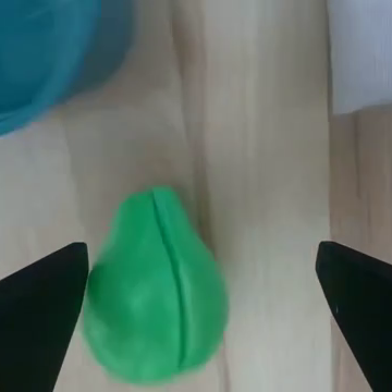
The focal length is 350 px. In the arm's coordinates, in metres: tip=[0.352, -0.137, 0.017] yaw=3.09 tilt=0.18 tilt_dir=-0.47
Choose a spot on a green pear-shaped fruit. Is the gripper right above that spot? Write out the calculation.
Green pear-shaped fruit: at (153, 289)
Spot straight below the gripper: (206, 258)
Error right in the picture ~ -0.015 m
Error up in the picture ~ -0.007 m
Picture right, in the arm's axes = (cos(yaw), sin(yaw)) = (cos(3.09), sin(3.09)) = (-0.999, 0.052)
Picture up, in the arm's axes = (-sin(yaw), cos(yaw)) = (-0.052, -0.999)
Move = error right * picture right + error up * picture up = -0.015 * (-0.999, 0.052) + (-0.007) * (-0.052, -0.999) = (0.015, 0.006) m
Target = tip + move = (0.352, -0.137) + (0.015, 0.006) = (0.367, -0.131) m
Distance to move = sqrt(0.015**2 + 0.006**2) = 0.016 m
Lined up (within 0.02 m)? 0.016 < 0.02, so yes
